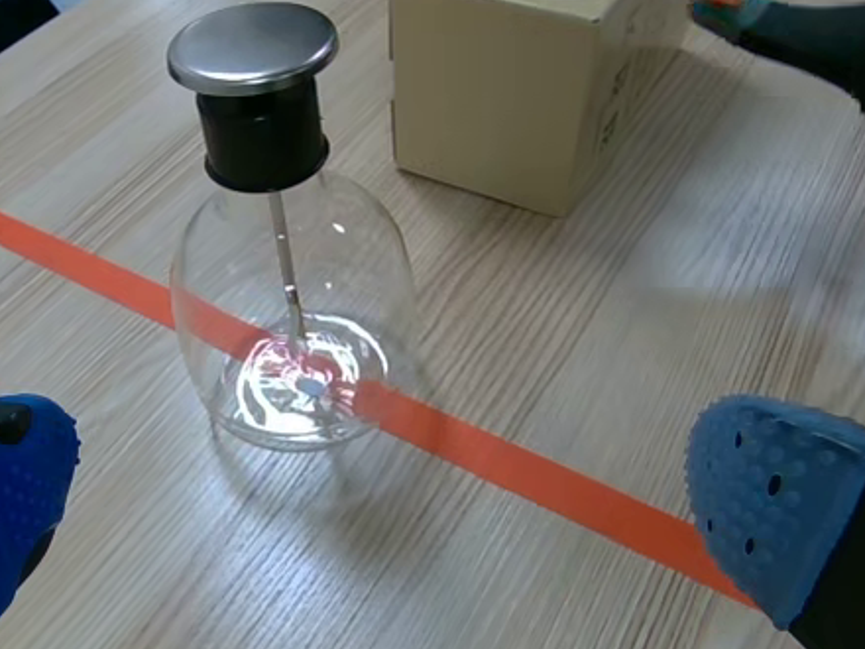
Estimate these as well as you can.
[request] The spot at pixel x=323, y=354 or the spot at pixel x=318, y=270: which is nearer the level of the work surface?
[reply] The spot at pixel x=323, y=354 is lower.
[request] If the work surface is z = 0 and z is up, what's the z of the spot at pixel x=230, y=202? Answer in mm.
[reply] Its height is 106 mm.
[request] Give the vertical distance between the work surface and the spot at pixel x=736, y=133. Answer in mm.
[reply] Its height is 0 mm.
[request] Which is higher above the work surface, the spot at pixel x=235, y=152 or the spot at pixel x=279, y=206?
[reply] The spot at pixel x=235, y=152 is higher.
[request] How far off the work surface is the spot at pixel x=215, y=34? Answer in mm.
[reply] Its height is 153 mm.
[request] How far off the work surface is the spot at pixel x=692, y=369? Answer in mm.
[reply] Its height is 0 mm.
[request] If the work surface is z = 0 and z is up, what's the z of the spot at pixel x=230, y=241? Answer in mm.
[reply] It's 95 mm up.
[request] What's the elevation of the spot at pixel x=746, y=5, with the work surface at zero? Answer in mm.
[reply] Its height is 94 mm.
